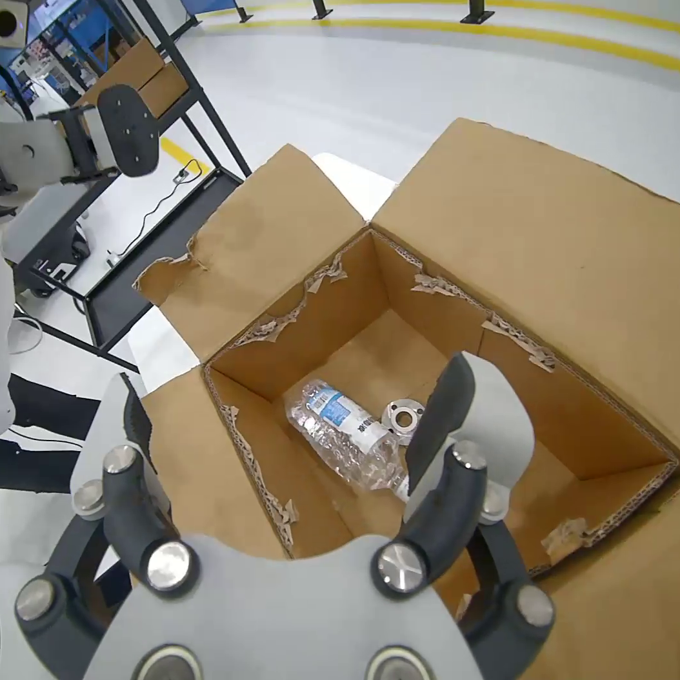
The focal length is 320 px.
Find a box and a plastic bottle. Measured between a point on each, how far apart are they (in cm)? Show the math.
Box: pixel (509, 249), depth ≈ 23.7 cm
Plastic bottle: pixel (351, 440), depth ≈ 34.5 cm
Offset across the image ≈ 21.0 cm
Depth offset = 34.5 - 23.7 = 10.8 cm
Distance = sqrt(offset across the image^2 + depth offset^2) = sqrt(21.0^2 + 10.8^2) = 23.6 cm
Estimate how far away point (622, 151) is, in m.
1.037
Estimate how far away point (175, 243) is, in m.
1.067
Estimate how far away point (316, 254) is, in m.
0.328
